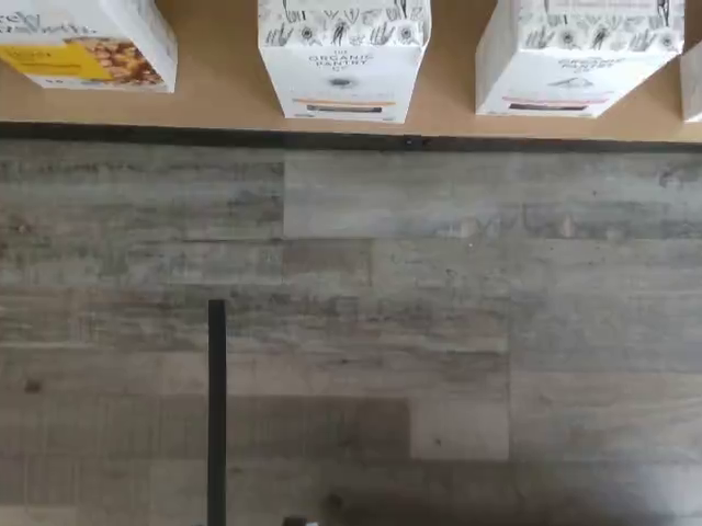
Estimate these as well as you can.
does the surface at (69, 23) sit closer to the lens than the surface at (588, 510) does
True or false?
True.

how far away is the surface at (38, 502) from the camera in this shot
710mm.

How far is the surface at (257, 455) from me, looking through this camera?
710mm.

What is the depth value of the surface at (597, 363)?
714mm.

How far away from the viewer does the surface at (285, 494) sit?
708mm.

